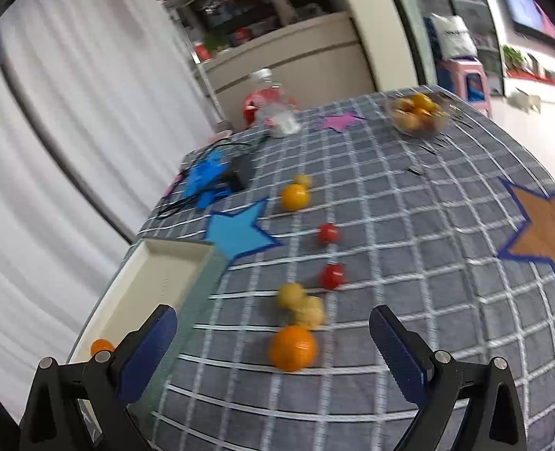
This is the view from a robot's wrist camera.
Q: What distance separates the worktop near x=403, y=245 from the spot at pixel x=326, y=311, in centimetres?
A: 9.8 cm
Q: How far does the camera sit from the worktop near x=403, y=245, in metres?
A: 0.203 m
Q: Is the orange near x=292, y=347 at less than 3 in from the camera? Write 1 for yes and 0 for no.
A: 0
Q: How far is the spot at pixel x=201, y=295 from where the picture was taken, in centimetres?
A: 24.7 cm
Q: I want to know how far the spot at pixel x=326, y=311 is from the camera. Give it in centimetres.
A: 19.3 cm
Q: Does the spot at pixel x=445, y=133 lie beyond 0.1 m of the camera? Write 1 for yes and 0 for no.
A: 1
